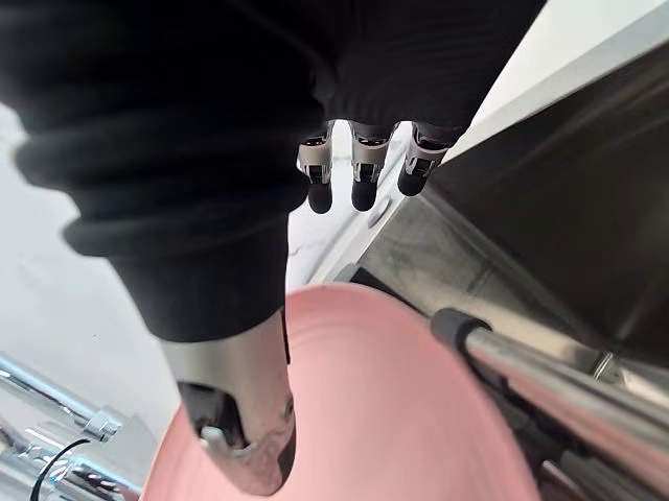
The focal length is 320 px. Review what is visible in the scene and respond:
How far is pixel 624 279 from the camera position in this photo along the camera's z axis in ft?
0.427

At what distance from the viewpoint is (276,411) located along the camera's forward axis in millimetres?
66

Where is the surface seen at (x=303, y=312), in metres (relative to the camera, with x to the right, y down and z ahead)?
(-0.013, 0.029, 0.186)

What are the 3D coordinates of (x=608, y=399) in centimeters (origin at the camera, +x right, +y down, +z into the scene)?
(7.5, 3.6, 8.2)

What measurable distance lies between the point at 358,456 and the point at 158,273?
13.9cm

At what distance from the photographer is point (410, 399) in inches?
5.26

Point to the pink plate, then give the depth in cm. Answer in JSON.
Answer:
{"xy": [387, 419], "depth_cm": 14.1}

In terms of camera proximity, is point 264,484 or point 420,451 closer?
point 264,484

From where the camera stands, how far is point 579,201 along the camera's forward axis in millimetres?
118

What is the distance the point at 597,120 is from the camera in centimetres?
9.5

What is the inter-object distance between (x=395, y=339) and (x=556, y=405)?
69 millimetres

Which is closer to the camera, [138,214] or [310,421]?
[138,214]

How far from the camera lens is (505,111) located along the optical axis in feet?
0.403

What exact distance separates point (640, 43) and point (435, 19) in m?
0.075

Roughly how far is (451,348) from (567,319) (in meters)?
0.105

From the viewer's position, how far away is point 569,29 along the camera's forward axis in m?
0.184

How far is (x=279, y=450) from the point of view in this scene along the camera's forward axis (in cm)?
6.9

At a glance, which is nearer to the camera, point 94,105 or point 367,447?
point 94,105
